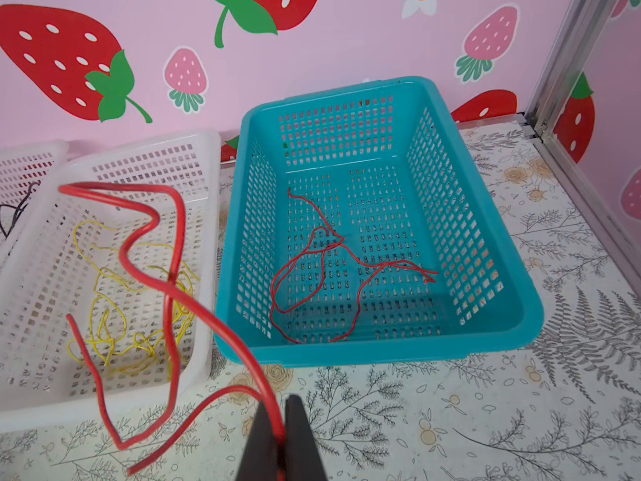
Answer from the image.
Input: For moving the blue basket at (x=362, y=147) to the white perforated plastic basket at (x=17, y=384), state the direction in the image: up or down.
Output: down
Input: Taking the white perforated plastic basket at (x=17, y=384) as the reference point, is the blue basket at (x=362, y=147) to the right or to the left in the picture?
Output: right
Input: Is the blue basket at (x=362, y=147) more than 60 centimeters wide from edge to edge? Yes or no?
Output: no
